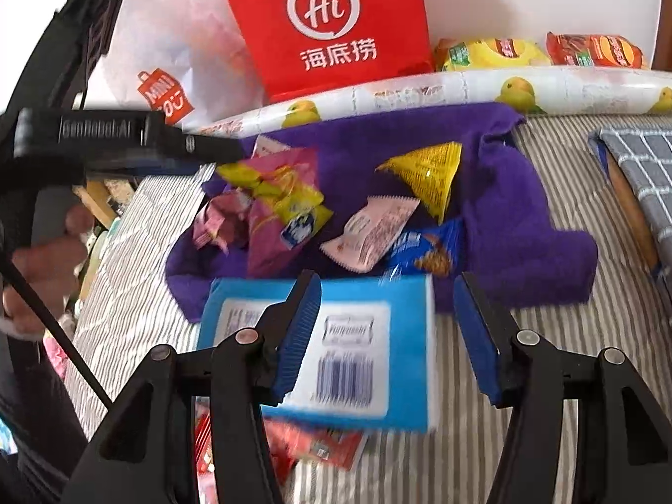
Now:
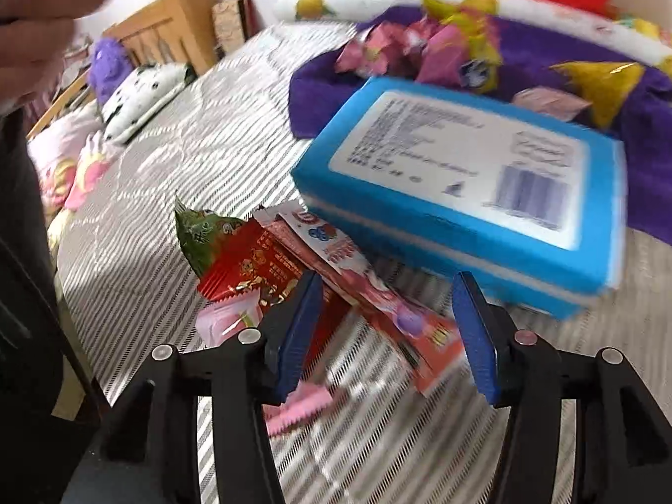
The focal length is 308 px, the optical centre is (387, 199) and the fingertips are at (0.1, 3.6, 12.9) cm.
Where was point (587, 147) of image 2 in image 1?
[391, 308]
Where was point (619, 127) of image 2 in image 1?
[460, 208]
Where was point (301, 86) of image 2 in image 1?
[174, 282]
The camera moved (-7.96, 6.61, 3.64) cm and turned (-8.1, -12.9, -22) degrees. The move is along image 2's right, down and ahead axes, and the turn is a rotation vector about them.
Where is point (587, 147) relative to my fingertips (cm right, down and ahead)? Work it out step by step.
Same point in image 1: (391, 308)
Lens distortion: too large to triangulate
Depth by eye ≈ 12.9 cm
Right of the camera ≈ 10.0 cm
Down from the camera ≈ -2.6 cm
Offset = (right, down, depth) − fingertips = (10.0, -2.6, 12.9) − (0.1, 3.6, 12.9) = (9.9, -6.2, 0.0) cm
Between the fingers? no
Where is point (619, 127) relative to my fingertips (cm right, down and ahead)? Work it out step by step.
Same point in image 1: (460, 208)
Lens distortion: too large to triangulate
Depth by eye ≈ 20.0 cm
Right of the camera ≈ 19.7 cm
Down from the camera ≈ -6.2 cm
Offset = (right, down, depth) − fingertips = (19.7, -6.2, 20.0) − (0.1, 3.6, 12.9) = (19.6, -9.8, 7.1) cm
Between the fingers? no
